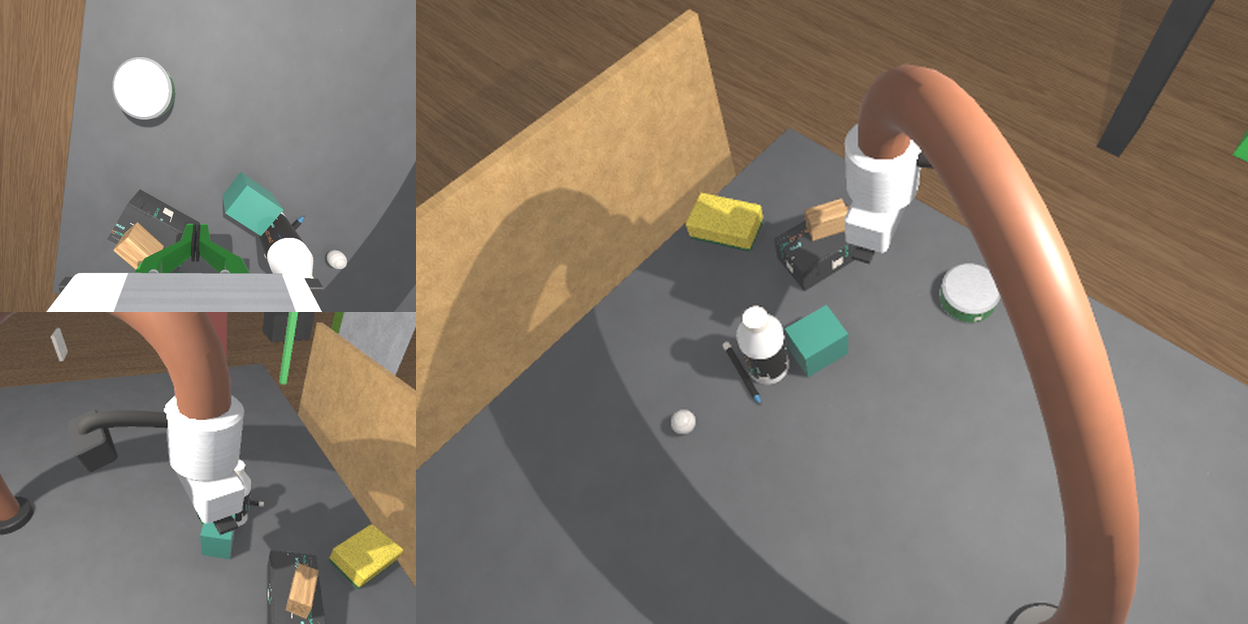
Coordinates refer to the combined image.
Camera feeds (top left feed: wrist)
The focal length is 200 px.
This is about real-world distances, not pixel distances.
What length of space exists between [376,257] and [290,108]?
0.335 meters

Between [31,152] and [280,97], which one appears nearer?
[280,97]

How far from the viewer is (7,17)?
858 mm

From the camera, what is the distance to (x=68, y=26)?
2.836 feet

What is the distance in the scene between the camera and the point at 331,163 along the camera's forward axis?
34.1cm

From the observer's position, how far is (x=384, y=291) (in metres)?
0.402

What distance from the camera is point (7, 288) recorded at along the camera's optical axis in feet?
3.914

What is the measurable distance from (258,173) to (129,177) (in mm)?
224

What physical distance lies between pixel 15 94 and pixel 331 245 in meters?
1.336

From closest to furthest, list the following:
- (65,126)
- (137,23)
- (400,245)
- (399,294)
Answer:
(137,23) < (400,245) < (399,294) < (65,126)

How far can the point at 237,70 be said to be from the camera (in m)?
0.308

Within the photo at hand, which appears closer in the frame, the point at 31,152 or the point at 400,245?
the point at 400,245

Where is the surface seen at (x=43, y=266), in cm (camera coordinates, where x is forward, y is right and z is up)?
(115.3, -94.3, -63.3)

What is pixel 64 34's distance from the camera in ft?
2.862

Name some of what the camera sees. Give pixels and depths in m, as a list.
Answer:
- ball [336,259]: 0.355 m
- box [153,220]: 0.309 m
- can [143,88]: 0.282 m
- block [251,204]: 0.292 m
- bottle [286,249]: 0.263 m

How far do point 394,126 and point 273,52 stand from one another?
232 millimetres

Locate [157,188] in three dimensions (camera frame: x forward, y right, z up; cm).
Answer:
(35.5, -8.9, -5.8)

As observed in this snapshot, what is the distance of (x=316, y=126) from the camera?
327mm
